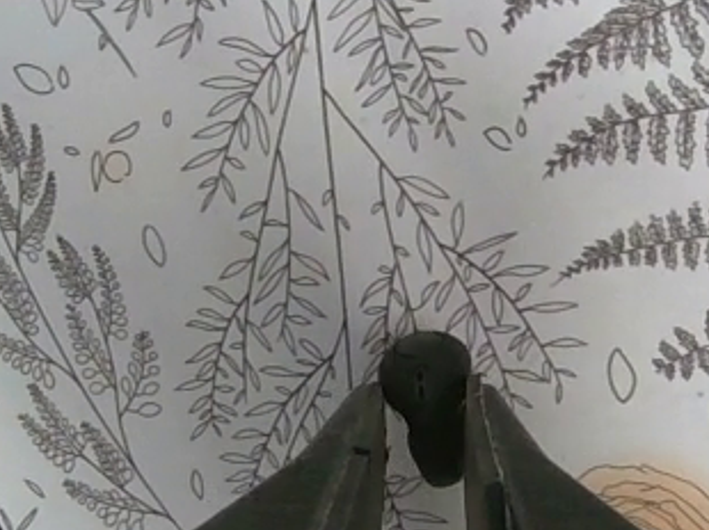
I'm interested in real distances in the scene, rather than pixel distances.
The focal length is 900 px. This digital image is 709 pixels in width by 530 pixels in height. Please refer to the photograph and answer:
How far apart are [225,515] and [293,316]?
3.06 inches

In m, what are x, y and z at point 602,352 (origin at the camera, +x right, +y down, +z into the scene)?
(0.043, 0.015, 0.153)

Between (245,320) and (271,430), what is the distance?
0.021m

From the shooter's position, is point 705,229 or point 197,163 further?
point 197,163

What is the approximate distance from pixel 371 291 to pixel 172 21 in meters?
0.062

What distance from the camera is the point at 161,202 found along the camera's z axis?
0.174 m

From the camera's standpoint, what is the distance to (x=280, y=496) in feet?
0.316

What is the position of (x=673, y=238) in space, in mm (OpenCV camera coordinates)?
(54, -4, 148)

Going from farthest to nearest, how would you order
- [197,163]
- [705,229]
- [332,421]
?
1. [197,163]
2. [705,229]
3. [332,421]

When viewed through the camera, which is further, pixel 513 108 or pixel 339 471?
pixel 513 108

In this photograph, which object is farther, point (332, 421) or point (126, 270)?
point (126, 270)

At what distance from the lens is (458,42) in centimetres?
15.5

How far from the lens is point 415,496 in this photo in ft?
0.543

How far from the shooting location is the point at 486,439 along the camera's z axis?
11.4 cm

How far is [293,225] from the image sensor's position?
16.7 centimetres

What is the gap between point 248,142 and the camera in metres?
0.167

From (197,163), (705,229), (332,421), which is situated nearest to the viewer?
(332,421)

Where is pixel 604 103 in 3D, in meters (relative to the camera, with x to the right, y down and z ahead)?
(0.042, -0.027, 0.149)

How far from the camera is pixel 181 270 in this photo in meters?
0.174

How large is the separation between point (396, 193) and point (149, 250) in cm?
5.0

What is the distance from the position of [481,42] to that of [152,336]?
0.274 ft

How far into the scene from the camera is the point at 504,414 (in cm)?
12.6

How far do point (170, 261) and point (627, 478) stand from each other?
94 mm
